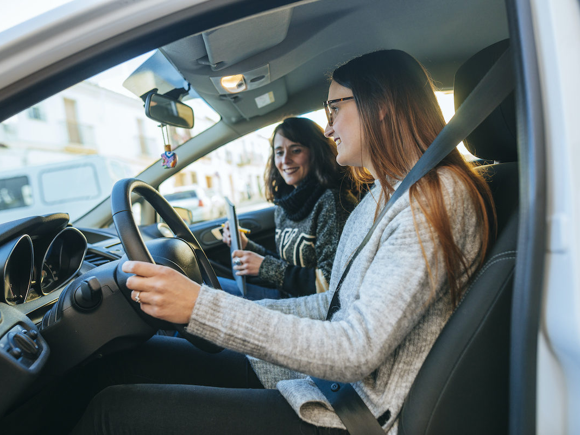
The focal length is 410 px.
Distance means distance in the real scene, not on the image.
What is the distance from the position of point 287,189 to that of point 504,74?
1.83 metres

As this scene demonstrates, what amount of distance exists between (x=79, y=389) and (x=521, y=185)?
4.39 feet

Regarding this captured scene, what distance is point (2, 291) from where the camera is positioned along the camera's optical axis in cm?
102

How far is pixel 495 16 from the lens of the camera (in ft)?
5.16

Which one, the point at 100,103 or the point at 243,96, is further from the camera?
the point at 100,103

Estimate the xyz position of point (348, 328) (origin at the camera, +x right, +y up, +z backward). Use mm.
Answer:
(110, -208, -777)

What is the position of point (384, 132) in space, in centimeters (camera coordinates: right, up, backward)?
(24, 22, -106)

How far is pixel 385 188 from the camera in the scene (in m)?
1.09

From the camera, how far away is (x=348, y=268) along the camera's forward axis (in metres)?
1.03

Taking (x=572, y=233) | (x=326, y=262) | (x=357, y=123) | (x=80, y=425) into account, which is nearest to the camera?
(x=572, y=233)

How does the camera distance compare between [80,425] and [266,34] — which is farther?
[266,34]

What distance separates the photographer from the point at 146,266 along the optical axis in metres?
0.80

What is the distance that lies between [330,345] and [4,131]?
1080 cm

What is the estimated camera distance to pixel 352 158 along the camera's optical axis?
1166mm

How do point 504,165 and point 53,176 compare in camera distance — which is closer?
point 504,165

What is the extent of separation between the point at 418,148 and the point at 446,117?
17 cm

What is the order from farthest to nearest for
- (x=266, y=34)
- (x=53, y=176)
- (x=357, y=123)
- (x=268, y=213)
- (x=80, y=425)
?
(x=53, y=176), (x=268, y=213), (x=266, y=34), (x=357, y=123), (x=80, y=425)

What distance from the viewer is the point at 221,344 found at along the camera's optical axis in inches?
30.7

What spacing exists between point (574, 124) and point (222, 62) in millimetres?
1353

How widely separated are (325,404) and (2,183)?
25.2ft

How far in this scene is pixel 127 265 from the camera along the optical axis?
0.80 m

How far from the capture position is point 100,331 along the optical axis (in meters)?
1.08

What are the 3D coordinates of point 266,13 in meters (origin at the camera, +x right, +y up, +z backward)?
(-0.04, 0.37, -0.75)
